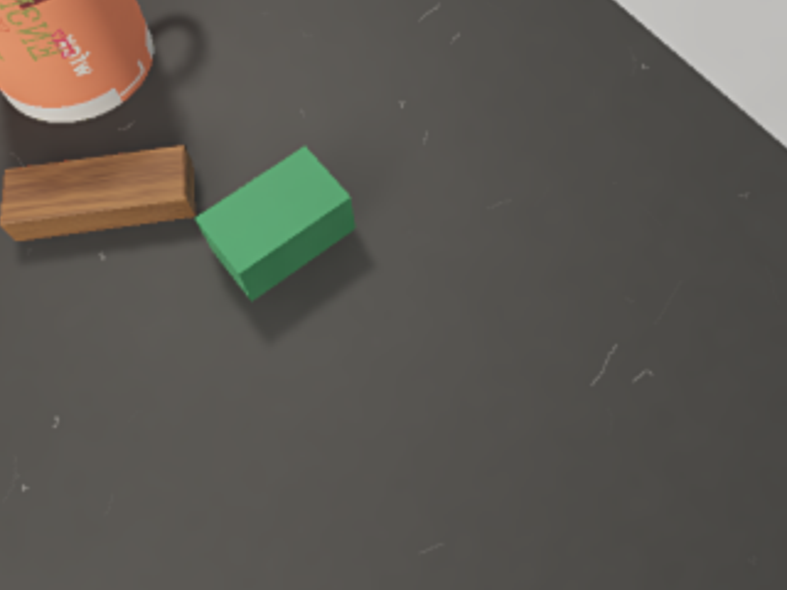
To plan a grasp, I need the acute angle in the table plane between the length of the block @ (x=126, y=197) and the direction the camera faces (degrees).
87°
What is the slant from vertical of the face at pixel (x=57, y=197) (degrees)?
90°
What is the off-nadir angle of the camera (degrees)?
23°
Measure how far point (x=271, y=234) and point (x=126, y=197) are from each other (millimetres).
86 mm
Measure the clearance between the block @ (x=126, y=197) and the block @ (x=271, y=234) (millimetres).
21 mm
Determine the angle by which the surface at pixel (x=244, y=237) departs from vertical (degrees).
90°
